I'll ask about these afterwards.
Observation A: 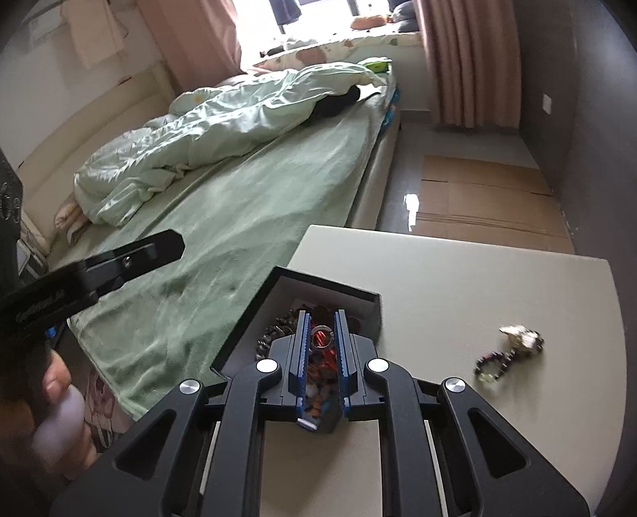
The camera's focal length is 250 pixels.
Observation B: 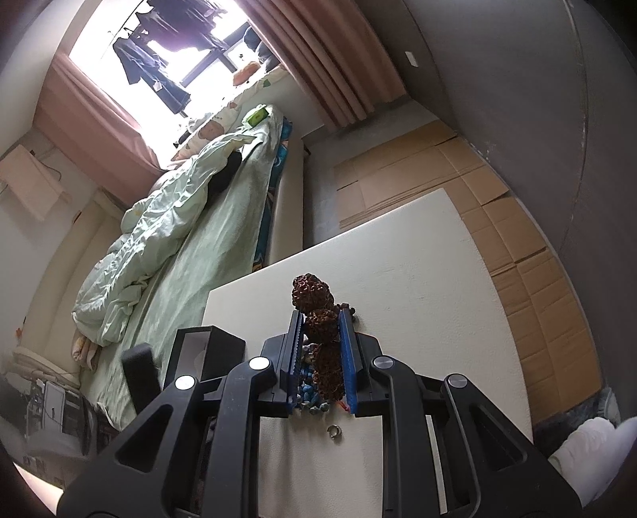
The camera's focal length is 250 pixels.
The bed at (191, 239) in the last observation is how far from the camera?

About 0.694 m.

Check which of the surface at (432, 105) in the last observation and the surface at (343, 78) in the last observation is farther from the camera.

The surface at (343, 78) in the last observation.

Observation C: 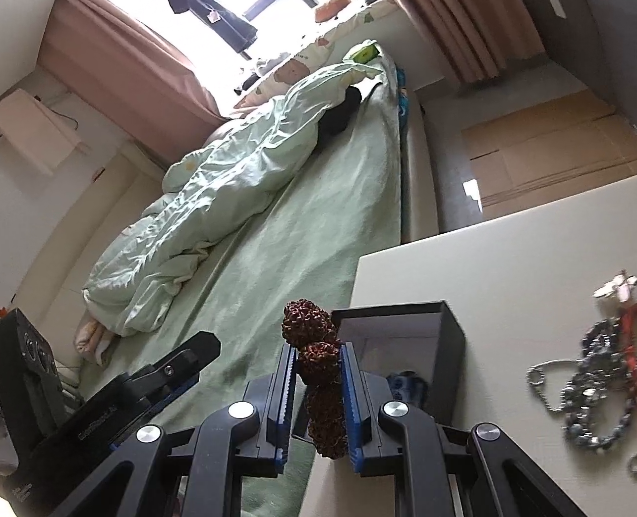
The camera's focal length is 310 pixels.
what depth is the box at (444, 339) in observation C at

About 0.187 m.

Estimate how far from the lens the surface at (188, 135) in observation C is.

About 1.887 m.

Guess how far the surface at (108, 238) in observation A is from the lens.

About 0.602 m.

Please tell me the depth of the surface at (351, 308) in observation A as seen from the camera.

About 0.218 m.

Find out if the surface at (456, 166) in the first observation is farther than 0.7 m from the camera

Yes.

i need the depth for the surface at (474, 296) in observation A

About 0.218 m.

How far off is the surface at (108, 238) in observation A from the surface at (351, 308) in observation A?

About 0.815 m.

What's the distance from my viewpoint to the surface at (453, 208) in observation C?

About 0.945 m.

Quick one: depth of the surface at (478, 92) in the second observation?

About 0.520 m.

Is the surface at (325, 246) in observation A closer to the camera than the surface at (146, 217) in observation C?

Yes.

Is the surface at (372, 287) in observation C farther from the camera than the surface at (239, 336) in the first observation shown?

Yes.

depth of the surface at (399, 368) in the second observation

About 0.070 m.

